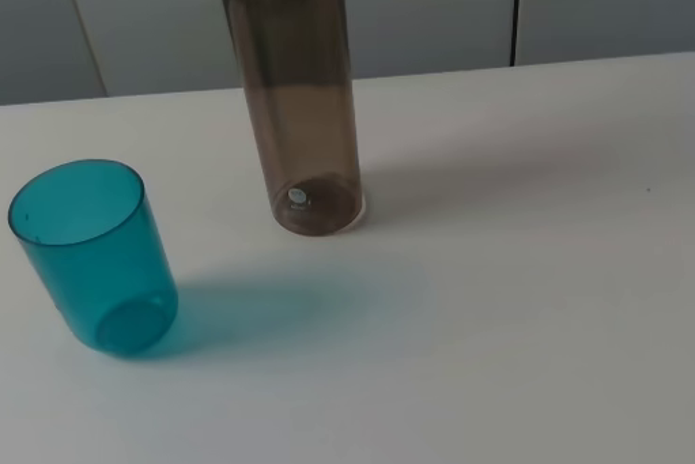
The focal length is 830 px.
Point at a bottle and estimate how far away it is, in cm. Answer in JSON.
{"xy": [287, 27], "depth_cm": 43.1}
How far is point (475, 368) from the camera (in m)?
0.47
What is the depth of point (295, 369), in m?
0.48
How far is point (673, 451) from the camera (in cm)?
43.0
